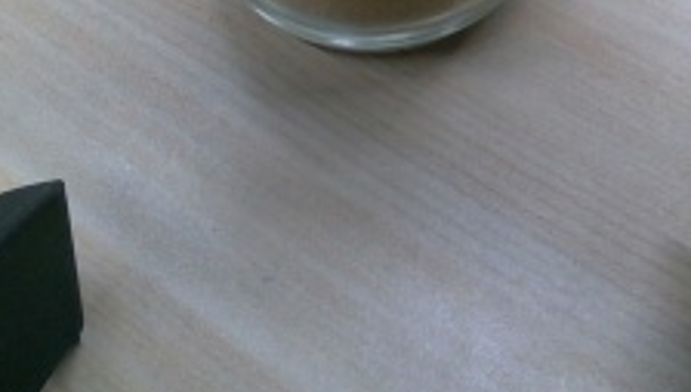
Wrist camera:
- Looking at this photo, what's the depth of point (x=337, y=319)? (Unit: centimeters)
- 12.7 centimetres.
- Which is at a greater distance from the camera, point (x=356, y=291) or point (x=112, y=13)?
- Point (x=112, y=13).
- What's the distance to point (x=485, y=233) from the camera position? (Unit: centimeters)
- 13.4 centimetres.
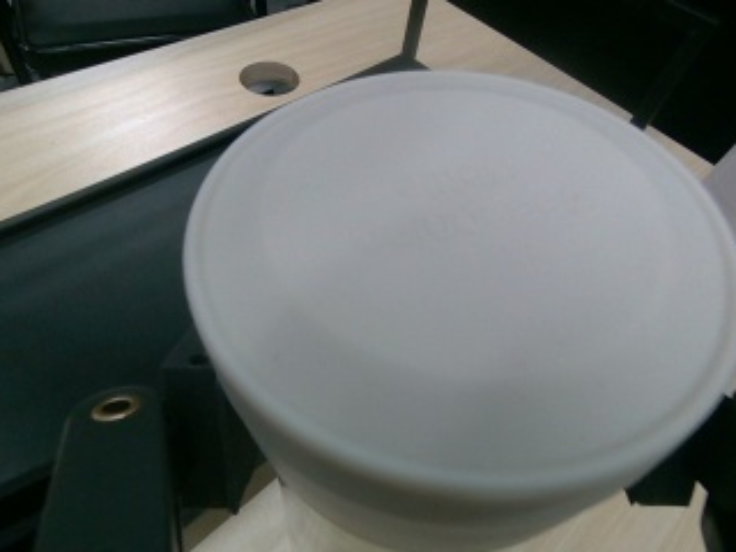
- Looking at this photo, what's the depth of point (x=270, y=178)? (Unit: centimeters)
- 8.2 centimetres.
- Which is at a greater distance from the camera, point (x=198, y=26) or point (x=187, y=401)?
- Point (x=198, y=26).
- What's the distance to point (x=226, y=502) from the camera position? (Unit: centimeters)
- 8.5 centimetres.
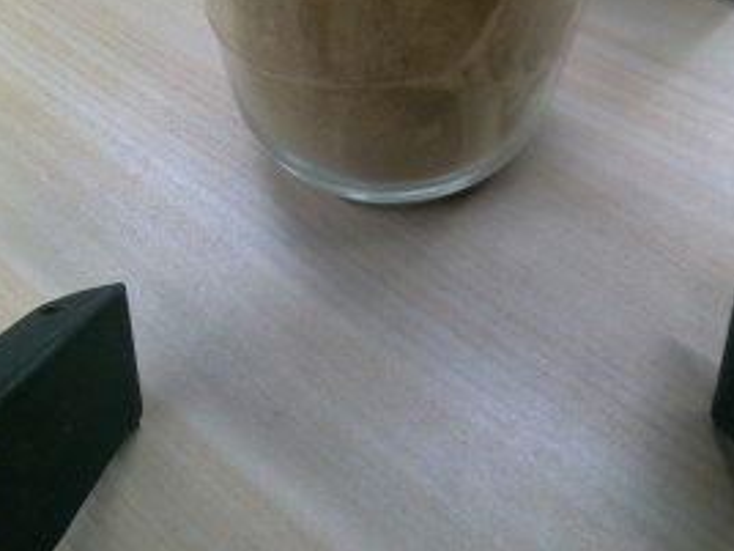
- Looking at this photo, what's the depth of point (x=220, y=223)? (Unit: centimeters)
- 14.7 centimetres.
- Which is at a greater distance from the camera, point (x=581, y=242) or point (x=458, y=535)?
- Point (x=581, y=242).
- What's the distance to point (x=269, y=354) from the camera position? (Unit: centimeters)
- 13.1 centimetres.
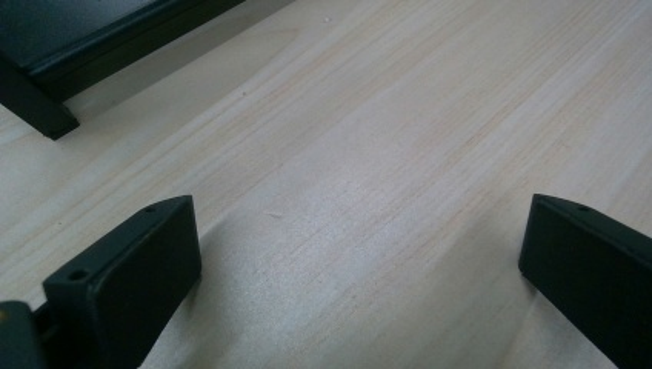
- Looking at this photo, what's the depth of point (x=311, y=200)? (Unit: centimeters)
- 14.6 centimetres.
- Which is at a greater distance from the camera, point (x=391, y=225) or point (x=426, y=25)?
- Point (x=426, y=25).
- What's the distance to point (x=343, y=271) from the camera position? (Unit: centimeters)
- 13.2 centimetres.
